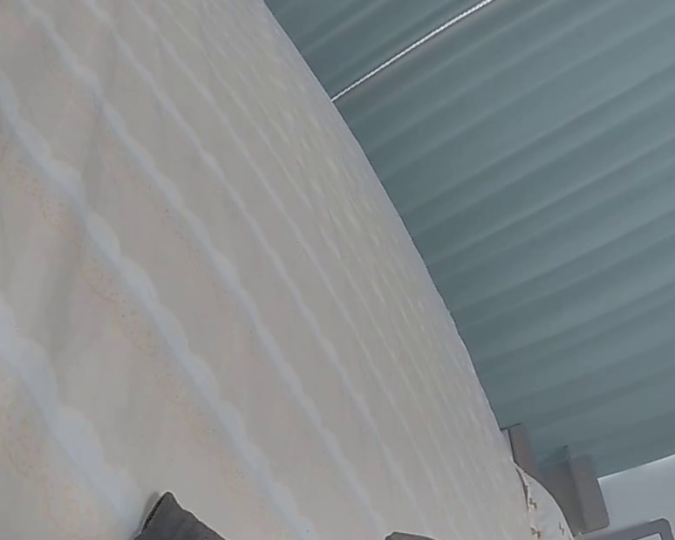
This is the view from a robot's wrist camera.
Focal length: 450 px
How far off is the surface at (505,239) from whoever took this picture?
146.8 centimeters.
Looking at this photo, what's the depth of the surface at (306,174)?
Its depth is about 54.7 centimeters.
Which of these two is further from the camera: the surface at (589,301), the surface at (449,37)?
The surface at (589,301) is the more distant one.
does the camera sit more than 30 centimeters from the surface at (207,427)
Nope
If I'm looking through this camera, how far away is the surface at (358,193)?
Around 79.5 centimeters.
